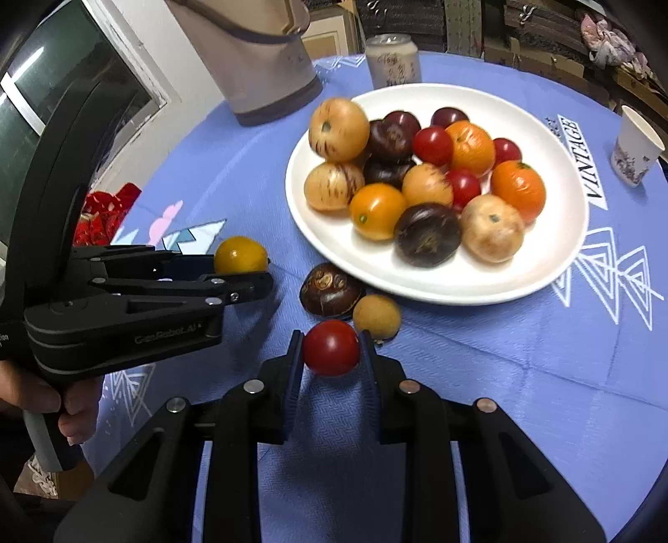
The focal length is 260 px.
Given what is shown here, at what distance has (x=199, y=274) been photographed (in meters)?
0.164

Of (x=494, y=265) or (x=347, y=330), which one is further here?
(x=494, y=265)

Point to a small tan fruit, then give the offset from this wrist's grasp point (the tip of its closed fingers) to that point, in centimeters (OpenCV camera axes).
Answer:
(376,315), offset (2.5, -1.4, 1.0)

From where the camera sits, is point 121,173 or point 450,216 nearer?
point 450,216

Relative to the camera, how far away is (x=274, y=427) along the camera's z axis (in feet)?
0.207

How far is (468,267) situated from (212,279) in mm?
154

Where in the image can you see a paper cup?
[636, 143]

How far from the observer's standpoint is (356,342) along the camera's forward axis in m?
0.113

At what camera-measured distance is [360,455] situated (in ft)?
0.417

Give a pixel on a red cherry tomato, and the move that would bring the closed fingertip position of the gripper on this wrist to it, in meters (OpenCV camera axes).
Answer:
(330, 348), offset (-0.001, -0.005, -0.022)

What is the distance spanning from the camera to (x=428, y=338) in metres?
0.146

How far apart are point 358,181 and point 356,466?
18.7 cm

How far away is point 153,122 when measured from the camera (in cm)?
86.0

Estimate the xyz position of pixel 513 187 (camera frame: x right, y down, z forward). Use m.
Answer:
(0.121, -0.058, 0.130)

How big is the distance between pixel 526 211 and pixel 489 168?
47 mm

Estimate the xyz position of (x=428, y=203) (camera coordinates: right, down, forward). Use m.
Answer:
(0.056, -0.041, 0.134)

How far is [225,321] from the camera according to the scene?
19.6cm

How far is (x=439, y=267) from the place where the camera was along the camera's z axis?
156 millimetres

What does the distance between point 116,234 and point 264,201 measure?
1.032 feet

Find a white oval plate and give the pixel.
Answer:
(555, 250)

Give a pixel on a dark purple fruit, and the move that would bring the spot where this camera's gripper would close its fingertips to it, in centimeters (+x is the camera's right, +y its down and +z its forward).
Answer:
[330,289], offset (-0.1, -2.8, 2.7)

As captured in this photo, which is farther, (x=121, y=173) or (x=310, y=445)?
(x=121, y=173)
